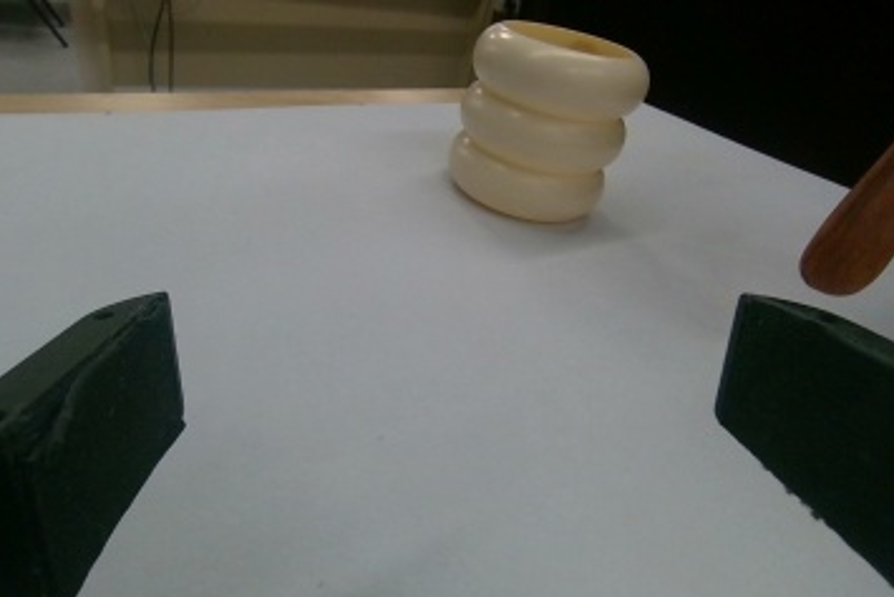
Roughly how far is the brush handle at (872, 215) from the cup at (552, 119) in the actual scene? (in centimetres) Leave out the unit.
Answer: 15.1
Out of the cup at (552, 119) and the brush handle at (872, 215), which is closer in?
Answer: brush handle
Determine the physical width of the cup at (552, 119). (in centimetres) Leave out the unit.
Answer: 9.9
